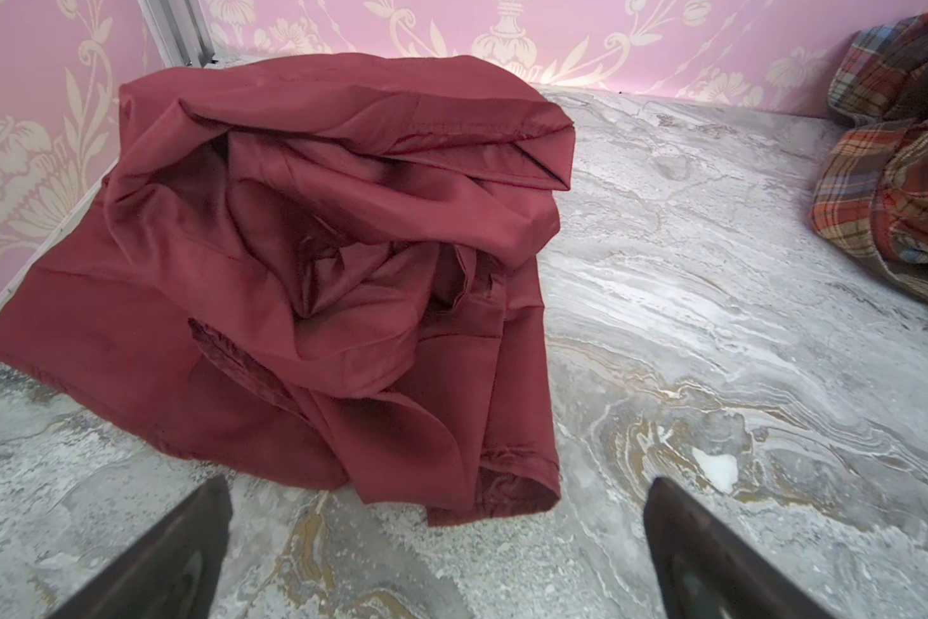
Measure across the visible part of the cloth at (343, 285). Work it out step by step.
Actual size ~ 29.1 cm
Opposite edges: (29, 272), (540, 294)
Apparent size = sqrt((540 - 29)**2 + (294 - 272)**2) = 511 px
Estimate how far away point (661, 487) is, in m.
0.090
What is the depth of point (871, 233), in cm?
27.6
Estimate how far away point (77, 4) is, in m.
0.334
